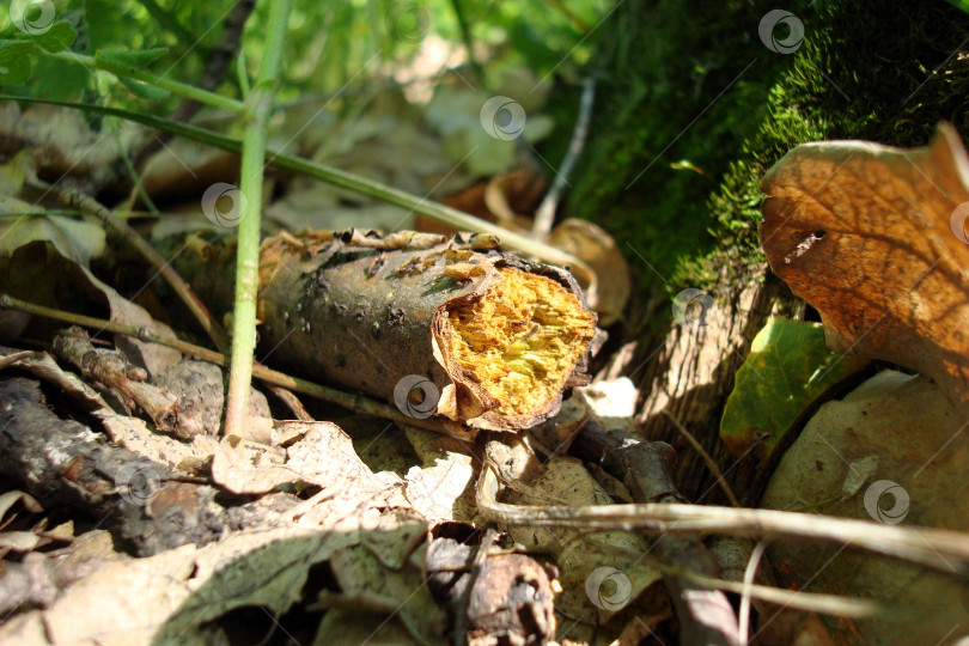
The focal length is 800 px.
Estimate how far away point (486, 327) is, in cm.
20.3
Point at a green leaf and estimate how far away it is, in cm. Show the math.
Pixel: (781, 384)
Edge pixels: (727, 448), (823, 328)
Size in pixels = √((823 - 727)² + (448 - 328)²) = 154 px
Actual size ≈ 4.0 cm
Distance from the camera = focal length × actual size / size in pixels = 800 × 4.0 / 154 = 20.8 cm
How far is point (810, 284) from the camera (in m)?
0.195
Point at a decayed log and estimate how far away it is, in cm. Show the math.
Pixel: (416, 320)
Edge pixels: (180, 269), (585, 355)
Size in pixels = √((585 - 180)² + (355 - 269)²) = 414 px
Actual size ≈ 10.8 cm
Distance from the camera = focal length × actual size / size in pixels = 800 × 10.8 / 414 = 20.9 cm
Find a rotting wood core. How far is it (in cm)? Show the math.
Pixel: (520, 340)
Edge pixels: (480, 384), (566, 290)
Size in pixels = √((566 - 480)² + (384 - 290)²) = 127 px
Actual size ≈ 3.3 cm
Distance from the camera = focal length × actual size / size in pixels = 800 × 3.3 / 127 = 20.8 cm
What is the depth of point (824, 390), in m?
0.203
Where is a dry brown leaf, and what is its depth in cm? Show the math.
Pixel: (298, 464)
Edge pixels: (212, 465), (365, 464)
Size in pixels = √((365 - 212)² + (465 - 464)²) = 153 px
Actual size ≈ 3.8 cm
Distance from the camera = focal length × actual size / size in pixels = 800 × 3.8 / 153 = 19.9 cm
